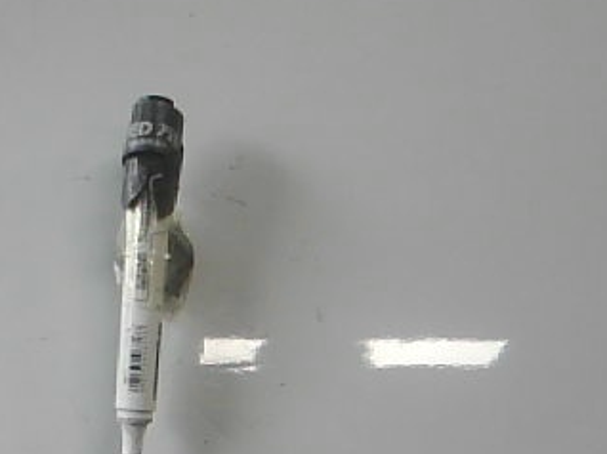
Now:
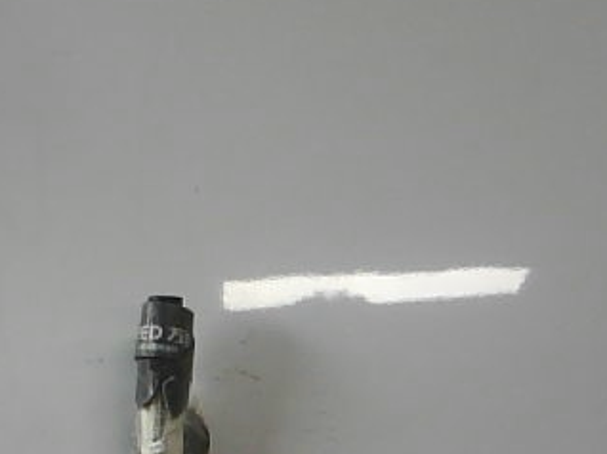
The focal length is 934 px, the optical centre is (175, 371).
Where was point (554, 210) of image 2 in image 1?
[544, 55]
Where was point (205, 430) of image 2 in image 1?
[190, 247]
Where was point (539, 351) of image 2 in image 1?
[527, 192]
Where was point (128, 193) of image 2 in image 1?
[124, 13]
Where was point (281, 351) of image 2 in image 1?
[270, 178]
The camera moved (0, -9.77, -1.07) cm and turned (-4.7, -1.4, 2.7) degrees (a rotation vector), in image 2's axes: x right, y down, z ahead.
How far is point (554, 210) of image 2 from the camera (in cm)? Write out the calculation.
Same point in image 1: (544, 55)
Lens distortion: small
Corrected for the turn = (544, 55) rotated by (4.7, 1.4, -2.7) degrees = (566, -55)
Parallax in y = -55 - 210 = -265 px
Pixels from centre = -55 - 371 = -426 px
Depth = (focal length * move down - pixels from centre * move ahead) / parallax = (934 * (-9.77) - (-426) * (-1.07)) / (-265) = (-9125.18 - 455.82) / (-265) = -9581 / (-265) = 36.2 cm
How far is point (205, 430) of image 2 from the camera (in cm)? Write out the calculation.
Same point in image 1: (190, 247)
Lens distortion: small
Corrected for the turn = (190, 247) rotated by (4.7, 1.4, -2.7) degrees = (205, 167)
Parallax in y = 167 - 430 = -263 px
Pixels from centre = 167 - 371 = -204 px
Depth = (focal length * move down - pixels from centre * move ahead) / parallax = (934 * (-9.77) - (-204) * (-1.07)) / (-263) = (-9125.18 - 218.28) / (-263) = -9343.46 / (-263) = 35.5 cm
